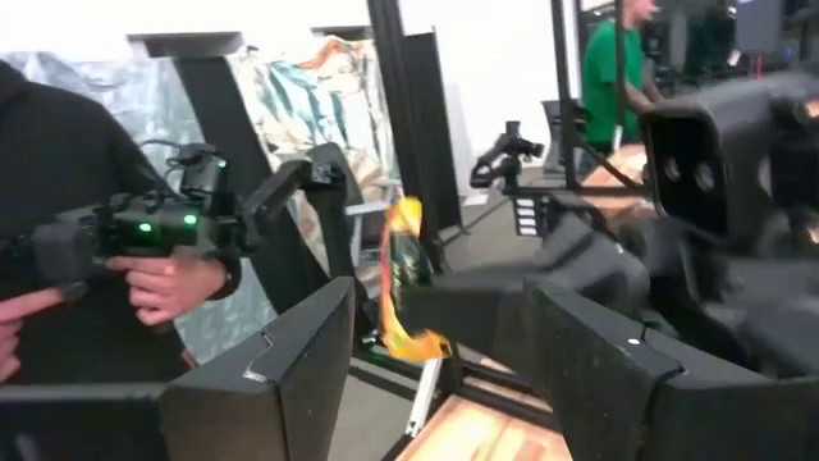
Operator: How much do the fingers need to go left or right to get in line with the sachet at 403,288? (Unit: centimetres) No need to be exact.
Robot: Left 1 centimetre
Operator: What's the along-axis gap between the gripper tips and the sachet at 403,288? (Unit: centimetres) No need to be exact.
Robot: Roughly 4 centimetres
